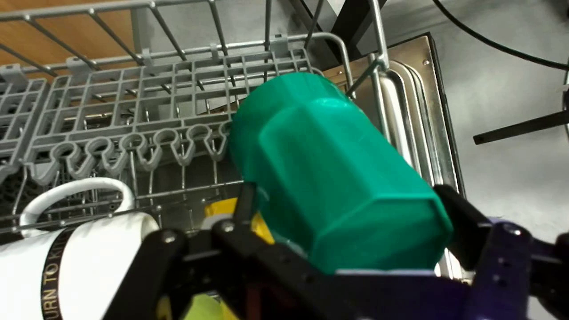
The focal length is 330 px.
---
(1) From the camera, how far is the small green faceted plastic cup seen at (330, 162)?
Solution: 5.5 inches.
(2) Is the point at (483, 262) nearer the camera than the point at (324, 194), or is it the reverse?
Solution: The point at (483, 262).
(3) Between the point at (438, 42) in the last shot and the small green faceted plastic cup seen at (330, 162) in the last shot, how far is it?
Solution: 42.4 inches.
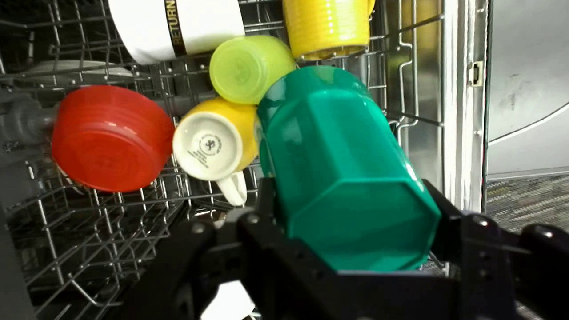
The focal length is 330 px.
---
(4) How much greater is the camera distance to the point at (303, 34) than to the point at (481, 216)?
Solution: 7.7 inches.
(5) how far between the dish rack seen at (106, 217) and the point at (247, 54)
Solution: 12.2 inches.
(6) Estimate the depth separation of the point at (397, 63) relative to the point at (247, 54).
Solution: 7.0 inches.
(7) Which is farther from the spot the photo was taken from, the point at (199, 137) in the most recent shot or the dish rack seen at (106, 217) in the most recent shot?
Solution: The dish rack seen at (106, 217) in the most recent shot.
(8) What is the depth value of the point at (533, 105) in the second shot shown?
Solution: 41.3 inches.
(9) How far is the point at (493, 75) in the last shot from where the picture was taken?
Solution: 40.4 inches.
